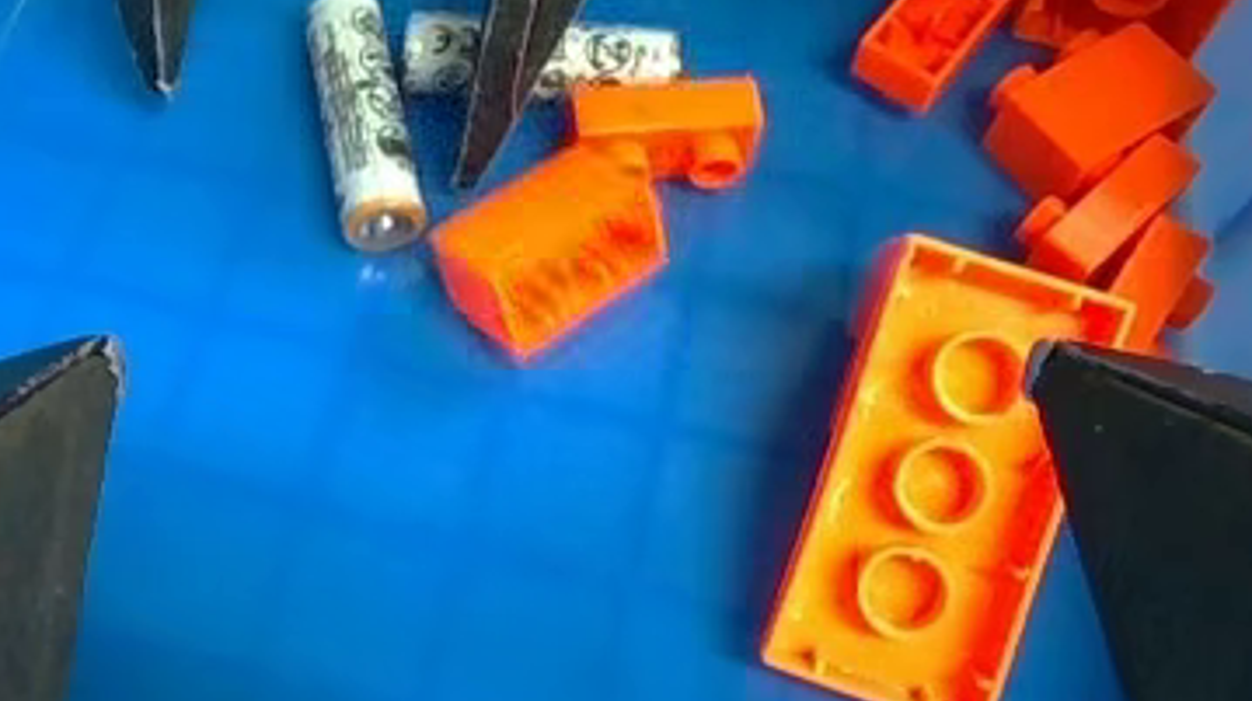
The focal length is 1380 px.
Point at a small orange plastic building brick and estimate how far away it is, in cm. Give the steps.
Position in the image: (936, 507)
Opposite edges: (864, 698), (1015, 267)
Size in the image = √((1015 − 864)² + (698 − 267)²) = 457 px
Physical size ≈ 5.9 cm
Depth = focal length × physical size ÷ size in the image = 1380 × 5.9 ÷ 457 = 17.8 cm
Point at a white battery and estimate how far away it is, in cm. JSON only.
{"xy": [364, 106], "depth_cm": 21.9}
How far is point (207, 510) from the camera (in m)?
0.20
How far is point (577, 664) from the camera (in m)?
0.19
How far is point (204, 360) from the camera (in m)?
0.21
